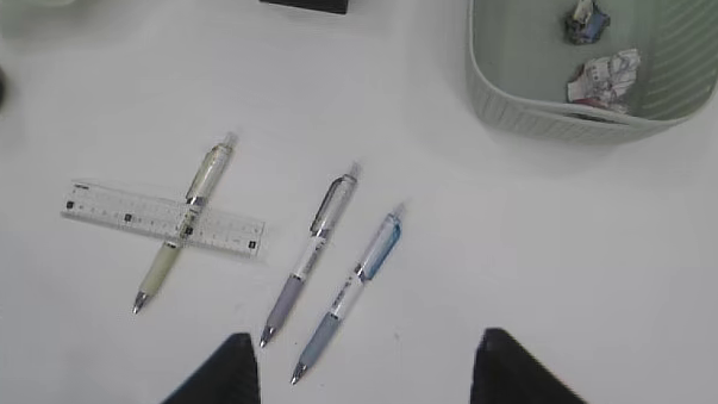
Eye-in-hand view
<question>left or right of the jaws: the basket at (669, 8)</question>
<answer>Right.</answer>
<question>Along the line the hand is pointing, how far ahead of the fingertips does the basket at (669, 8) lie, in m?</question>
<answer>~0.35 m.</answer>
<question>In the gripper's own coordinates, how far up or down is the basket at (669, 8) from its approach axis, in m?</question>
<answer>0.04 m up.</answer>
